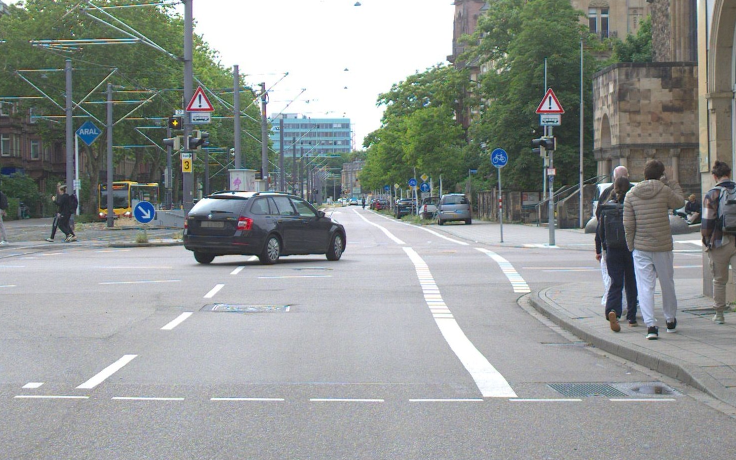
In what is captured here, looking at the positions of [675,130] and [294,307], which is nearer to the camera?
[294,307]

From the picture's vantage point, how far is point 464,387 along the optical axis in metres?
13.4

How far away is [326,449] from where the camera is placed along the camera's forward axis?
985 centimetres

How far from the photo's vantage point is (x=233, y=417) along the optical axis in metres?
11.4

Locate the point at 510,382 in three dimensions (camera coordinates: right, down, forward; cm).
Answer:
(113, 120, 1362)

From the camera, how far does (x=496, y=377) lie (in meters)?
14.1

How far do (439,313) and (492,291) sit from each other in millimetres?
4233

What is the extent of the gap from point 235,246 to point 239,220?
536mm

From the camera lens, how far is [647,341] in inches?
677

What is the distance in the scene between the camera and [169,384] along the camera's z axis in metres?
13.5

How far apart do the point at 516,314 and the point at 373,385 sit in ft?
29.7

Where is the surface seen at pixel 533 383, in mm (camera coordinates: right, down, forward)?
(1313, 1207, 13623)

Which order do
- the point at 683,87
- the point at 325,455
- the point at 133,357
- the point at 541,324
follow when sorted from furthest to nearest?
1. the point at 683,87
2. the point at 541,324
3. the point at 133,357
4. the point at 325,455

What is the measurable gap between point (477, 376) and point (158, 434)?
4397mm

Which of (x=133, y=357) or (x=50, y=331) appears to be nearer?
(x=133, y=357)

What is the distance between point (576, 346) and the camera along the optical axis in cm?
1823

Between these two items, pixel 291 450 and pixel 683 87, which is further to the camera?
pixel 683 87

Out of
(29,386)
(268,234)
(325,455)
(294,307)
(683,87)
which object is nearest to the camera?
(325,455)

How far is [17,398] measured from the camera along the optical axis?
40.0ft

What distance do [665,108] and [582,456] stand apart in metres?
63.6

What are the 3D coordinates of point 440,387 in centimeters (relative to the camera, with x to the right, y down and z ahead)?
(56, 121, 1325)

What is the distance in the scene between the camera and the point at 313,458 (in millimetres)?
9617

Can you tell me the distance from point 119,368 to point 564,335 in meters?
6.44
